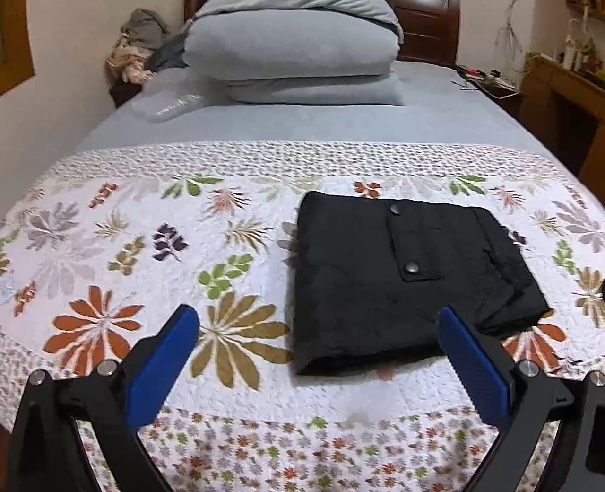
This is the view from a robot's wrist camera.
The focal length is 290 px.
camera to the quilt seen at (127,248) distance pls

44.9 cm

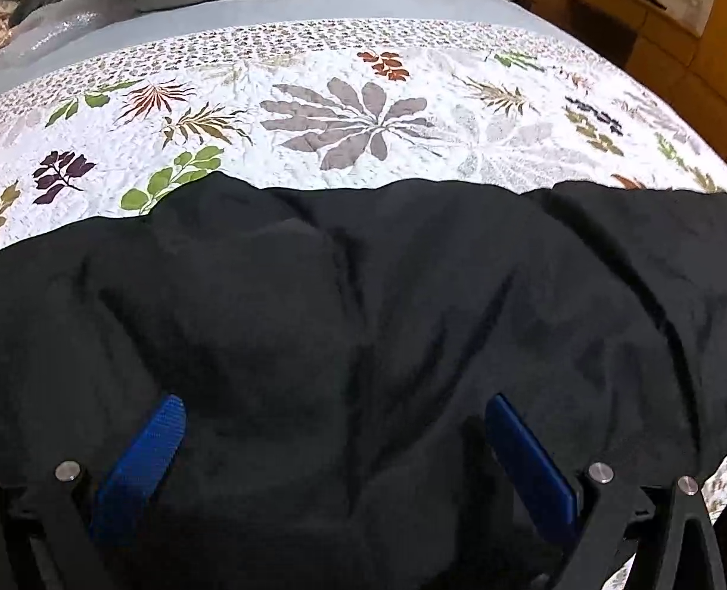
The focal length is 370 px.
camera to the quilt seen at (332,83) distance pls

35.1 cm

